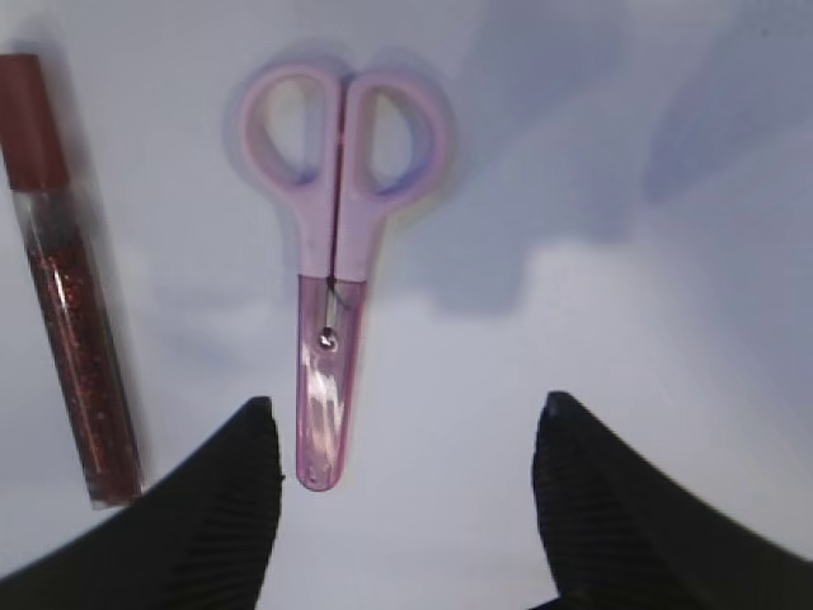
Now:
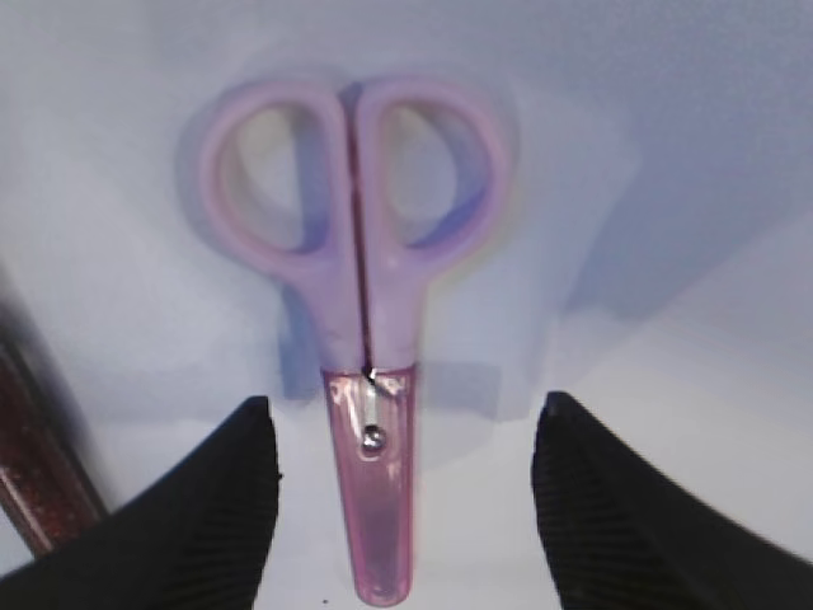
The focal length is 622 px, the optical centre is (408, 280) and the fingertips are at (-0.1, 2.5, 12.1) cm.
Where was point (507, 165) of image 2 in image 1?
[446, 141]
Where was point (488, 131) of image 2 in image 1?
[433, 112]
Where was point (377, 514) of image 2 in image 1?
[322, 401]
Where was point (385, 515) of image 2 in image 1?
[328, 404]
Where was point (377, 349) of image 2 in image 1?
[339, 263]
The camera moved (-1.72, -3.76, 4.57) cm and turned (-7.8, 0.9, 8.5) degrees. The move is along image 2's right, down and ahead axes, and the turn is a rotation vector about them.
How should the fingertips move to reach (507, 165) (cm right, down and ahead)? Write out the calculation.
Match in image 1: (446, 141)
Lens distortion: small
Corrected for the turn = (446, 141) rotated by (7.8, -0.9, -8.5) degrees = (409, 46)
Parallax in y = 46 - 165 = -119 px
Pixels from centre = 46 - 280 = -234 px
Depth = (focal length * move down - pixels from centre * move ahead) / parallax = (622 * (-3.76) - (-234) * 4.57) / (-119) = (-2338.72 - (-1069.38)) / (-119) = -1269.34 / (-119) = 10.7 cm
Right of the camera = (x - centre x) * depth / focal length = (507 - 408) * 10.7 / 622 = 1.7 cm
Down from the camera = (y - centre y) * depth / focal length = (165 - 280) * 10.7 / 622 = -2.0 cm
From the fingertips = (right, down, depth) - fingertips = (1.7, -2.0, 10.7) - (-0.1, 2.5, 12.1) = (1.8, -4.5, -1.4) cm
Would closing now pinch that exact spot? no
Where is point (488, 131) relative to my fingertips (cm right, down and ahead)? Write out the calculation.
Match in image 1: (433, 112)
Lens distortion: small
Corrected for the turn = (433, 112) rotated by (7.8, -0.9, -8.5) degrees = (391, 16)
Parallax in y = 16 - 131 = -115 px
Pixels from centre = 16 - 280 = -264 px
Depth = (focal length * move down - pixels from centre * move ahead) / parallax = (622 * (-3.76) - (-264) * 4.57) / (-115) = (-2338.72 - (-1206.48)) / (-115) = -1132.24 / (-115) = 9.8 cm
Right of the camera = (x - centre x) * depth / focal length = (488 - 408) * 9.8 / 622 = 1.3 cm
Down from the camera = (y - centre y) * depth / focal length = (131 - 280) * 9.8 / 622 = -2.3 cm
From the fingertips = (right, down, depth) - fingertips = (1.3, -2.3, 9.8) - (-0.1, 2.5, 12.1) = (1.4, -4.8, -2.3) cm
Would closing now pinch that exact spot? no
